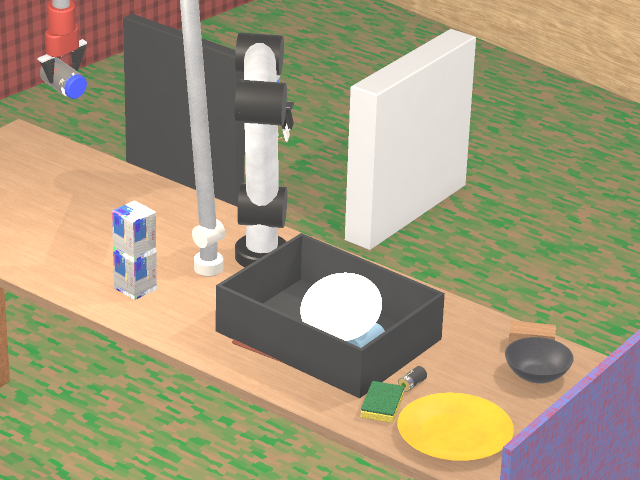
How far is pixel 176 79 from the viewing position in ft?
18.76

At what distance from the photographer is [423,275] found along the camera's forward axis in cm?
631.0

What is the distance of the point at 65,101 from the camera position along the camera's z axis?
23.789 ft

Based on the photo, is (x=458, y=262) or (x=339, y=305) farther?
(x=458, y=262)

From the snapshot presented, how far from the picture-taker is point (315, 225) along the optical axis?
655.3cm

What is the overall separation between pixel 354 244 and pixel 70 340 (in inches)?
39.63

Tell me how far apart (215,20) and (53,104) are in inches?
35.77

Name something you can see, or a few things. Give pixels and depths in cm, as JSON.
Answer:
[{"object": "sponge", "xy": [382, 401], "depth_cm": 433.1}, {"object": "bowl", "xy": [538, 359], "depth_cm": 451.1}]

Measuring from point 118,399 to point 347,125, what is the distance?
179.5 centimetres

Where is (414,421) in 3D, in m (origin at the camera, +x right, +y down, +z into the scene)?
(0.196, 0.376, 4.296)

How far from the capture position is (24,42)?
7231 mm

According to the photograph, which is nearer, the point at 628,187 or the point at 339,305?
the point at 339,305

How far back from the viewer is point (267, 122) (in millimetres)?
4577

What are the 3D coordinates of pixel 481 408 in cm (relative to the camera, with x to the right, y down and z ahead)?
(33.8, 35.3, 433.9)

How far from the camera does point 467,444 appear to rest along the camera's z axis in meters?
4.24

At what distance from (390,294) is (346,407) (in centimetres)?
36.8

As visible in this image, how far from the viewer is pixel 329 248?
15.365 ft
